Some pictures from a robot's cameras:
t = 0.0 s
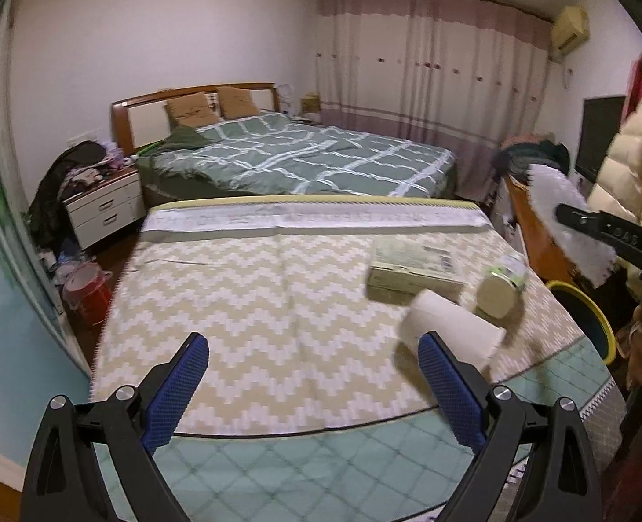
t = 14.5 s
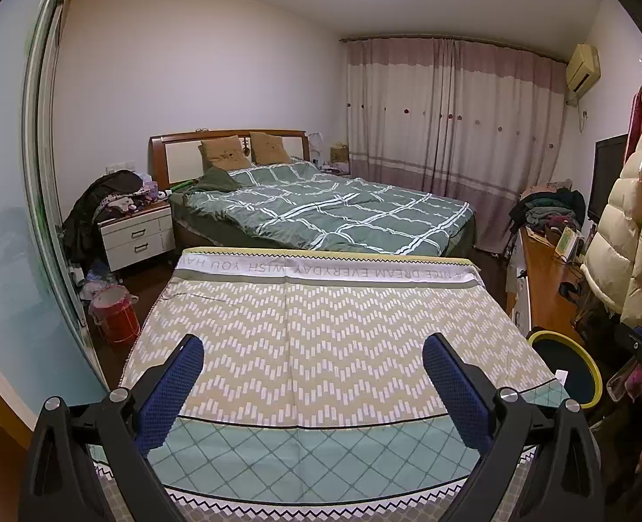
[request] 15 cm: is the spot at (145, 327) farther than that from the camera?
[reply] Yes
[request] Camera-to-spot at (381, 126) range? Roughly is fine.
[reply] 316 cm
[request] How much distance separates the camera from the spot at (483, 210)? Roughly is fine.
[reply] 265 cm
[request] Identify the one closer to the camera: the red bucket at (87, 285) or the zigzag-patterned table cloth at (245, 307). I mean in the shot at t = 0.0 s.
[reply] The zigzag-patterned table cloth
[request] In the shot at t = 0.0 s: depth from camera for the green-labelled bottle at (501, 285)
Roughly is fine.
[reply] 25 cm
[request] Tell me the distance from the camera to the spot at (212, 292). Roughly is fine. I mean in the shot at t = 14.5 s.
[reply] 44 cm
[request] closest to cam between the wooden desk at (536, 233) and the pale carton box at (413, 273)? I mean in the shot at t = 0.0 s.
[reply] The pale carton box
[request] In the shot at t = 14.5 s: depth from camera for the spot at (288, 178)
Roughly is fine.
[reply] 246 cm
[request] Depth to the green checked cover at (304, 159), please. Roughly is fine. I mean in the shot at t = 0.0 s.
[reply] 137 cm
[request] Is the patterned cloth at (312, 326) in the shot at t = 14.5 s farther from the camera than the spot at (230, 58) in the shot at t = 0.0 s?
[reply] No
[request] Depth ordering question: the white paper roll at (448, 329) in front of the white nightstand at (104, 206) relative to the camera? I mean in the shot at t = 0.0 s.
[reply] Yes
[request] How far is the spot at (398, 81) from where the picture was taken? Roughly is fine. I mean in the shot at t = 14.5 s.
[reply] 279 cm
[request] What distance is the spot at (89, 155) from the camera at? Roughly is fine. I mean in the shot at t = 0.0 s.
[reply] 121 cm
